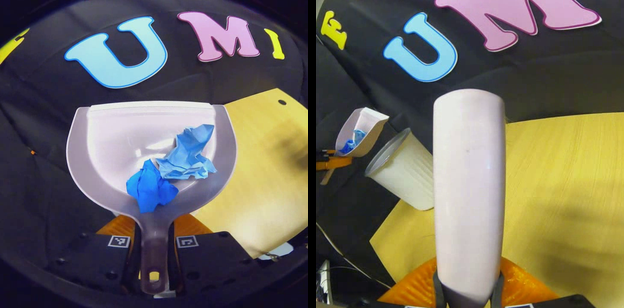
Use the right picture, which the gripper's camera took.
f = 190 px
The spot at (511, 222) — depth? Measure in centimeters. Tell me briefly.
The camera is 37.8 cm from the spot at (511, 222).
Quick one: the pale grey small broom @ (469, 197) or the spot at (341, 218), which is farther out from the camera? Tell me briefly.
I'd go with the spot at (341, 218).
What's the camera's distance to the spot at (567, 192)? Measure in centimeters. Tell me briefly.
Depth: 34.8 cm.
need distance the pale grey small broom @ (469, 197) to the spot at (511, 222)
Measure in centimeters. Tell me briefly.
34.3 cm or so.
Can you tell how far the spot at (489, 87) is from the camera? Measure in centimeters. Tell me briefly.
It's roughly 65.1 cm from the lens.
